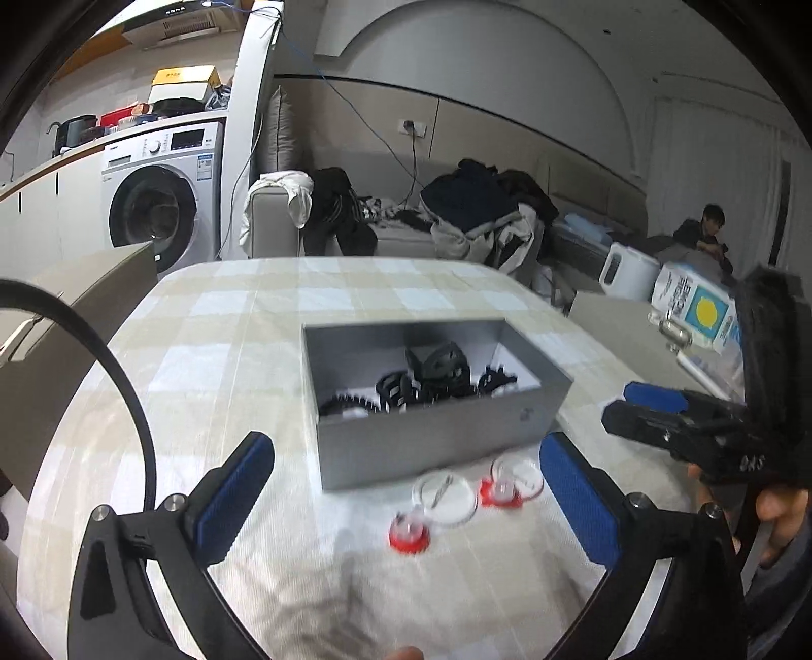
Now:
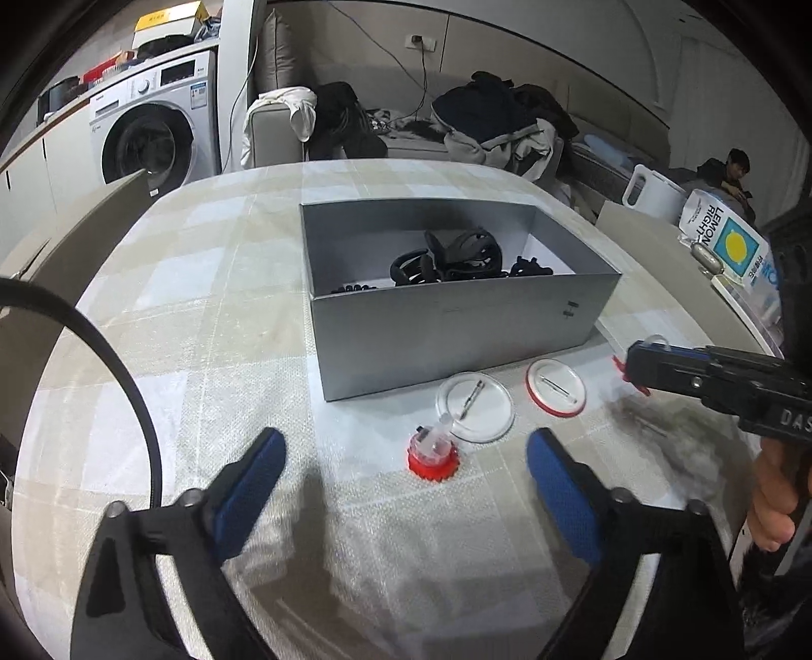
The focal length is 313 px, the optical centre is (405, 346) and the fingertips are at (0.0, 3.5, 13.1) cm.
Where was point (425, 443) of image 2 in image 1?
[402, 526]
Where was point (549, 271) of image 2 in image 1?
[513, 379]
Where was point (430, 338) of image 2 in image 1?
[407, 446]
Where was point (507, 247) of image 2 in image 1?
[476, 359]
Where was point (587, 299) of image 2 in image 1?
[542, 405]
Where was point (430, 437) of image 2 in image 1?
[406, 522]
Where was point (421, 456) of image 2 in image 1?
[399, 536]
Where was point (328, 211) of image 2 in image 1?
[324, 335]
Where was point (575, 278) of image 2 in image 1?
[527, 393]
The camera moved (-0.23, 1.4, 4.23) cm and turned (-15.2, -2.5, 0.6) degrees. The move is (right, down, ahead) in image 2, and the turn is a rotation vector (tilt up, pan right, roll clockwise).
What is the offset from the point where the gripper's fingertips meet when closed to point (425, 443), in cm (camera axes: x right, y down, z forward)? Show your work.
Same point in image 1: (402, 526)
Lens distortion: too large to triangulate
Depth by eye ≈ 12.9 cm
Right of the camera = (x − centre x) × depth ÷ focal length = (425 − 405) × 12.9 ÷ 313 = 0.8 cm
Down from the camera = (y − centre y) × depth ÷ focal length = (443 − 346) × 12.9 ÷ 313 = 4.0 cm
From the fingertips = (right, down, depth) − fingertips = (0.8, 4.0, 12.9) − (0.0, 3.5, 13.1) = (0.8, 0.5, -0.2) cm
Between the fingers? yes
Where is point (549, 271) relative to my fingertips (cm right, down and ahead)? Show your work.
Same point in image 1: (513, 379)
Lens distortion: too large to triangulate
Depth by eye ≈ 21.4 cm
Right of the camera ≈ 10.9 cm
Down from the camera ≈ -5.7 cm
From the fingertips = (right, down, depth) − fingertips = (10.9, -5.7, 21.4) − (0.0, 3.5, 13.1) = (10.9, -9.2, 8.3) cm
Between the fingers? no
